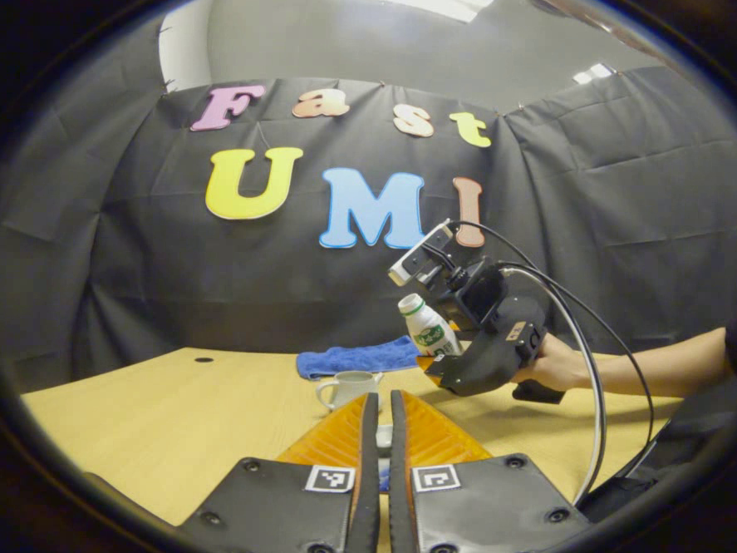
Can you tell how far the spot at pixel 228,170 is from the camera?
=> 80.0 cm
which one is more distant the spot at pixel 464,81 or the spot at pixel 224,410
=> the spot at pixel 464,81
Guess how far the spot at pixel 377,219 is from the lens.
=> 90.5 cm
